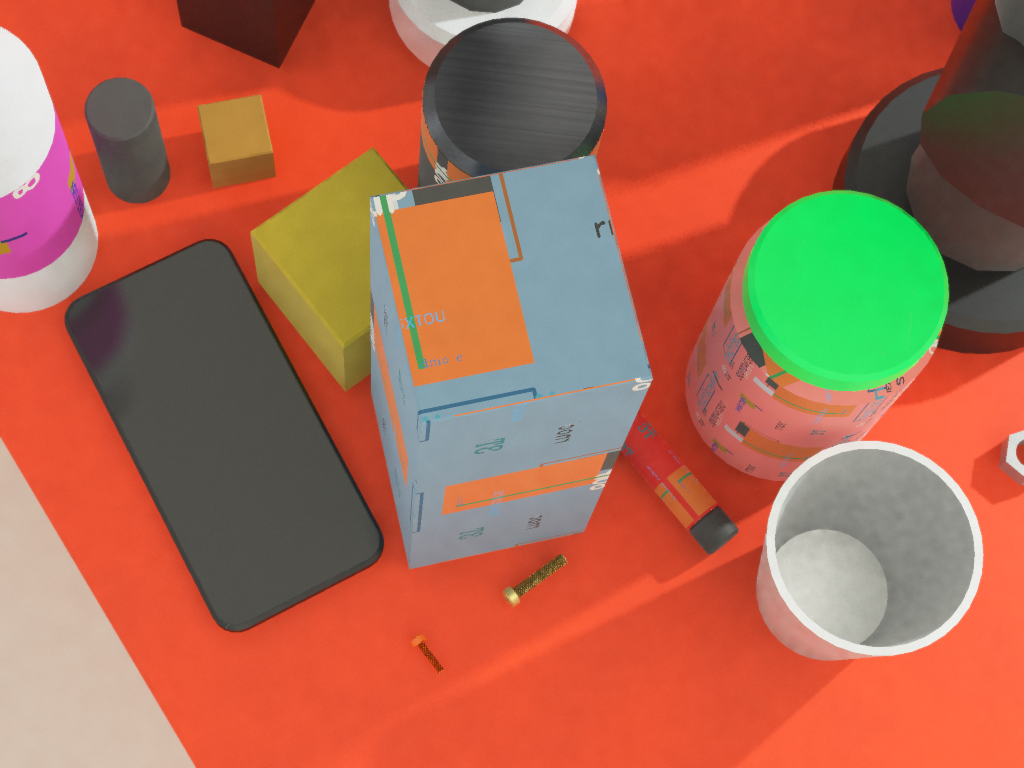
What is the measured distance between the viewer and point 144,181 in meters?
0.801

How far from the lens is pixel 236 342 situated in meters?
0.798

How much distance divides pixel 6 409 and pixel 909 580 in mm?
358

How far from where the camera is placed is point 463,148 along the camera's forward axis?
705mm

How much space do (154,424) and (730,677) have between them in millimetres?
245

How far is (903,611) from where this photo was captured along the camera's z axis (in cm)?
76.6

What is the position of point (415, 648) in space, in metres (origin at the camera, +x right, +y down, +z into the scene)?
(-0.037, 0.102, 0.776)

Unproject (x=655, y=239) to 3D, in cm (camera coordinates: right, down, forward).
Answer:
(5.9, -6.0, 83.2)

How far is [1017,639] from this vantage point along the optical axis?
79.2cm

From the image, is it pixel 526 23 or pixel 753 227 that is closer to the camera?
pixel 526 23

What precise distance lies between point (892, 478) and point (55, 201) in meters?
0.323

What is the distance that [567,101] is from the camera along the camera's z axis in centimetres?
71.3

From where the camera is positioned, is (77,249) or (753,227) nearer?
(77,249)

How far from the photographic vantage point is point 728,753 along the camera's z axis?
0.772 meters

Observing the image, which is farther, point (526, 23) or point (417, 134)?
point (417, 134)

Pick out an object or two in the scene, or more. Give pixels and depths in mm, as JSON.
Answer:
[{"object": "bolt", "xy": [533, 580], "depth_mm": 780}, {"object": "box", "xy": [500, 356], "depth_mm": 593}]

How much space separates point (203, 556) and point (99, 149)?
0.162 meters

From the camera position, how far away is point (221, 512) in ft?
2.552
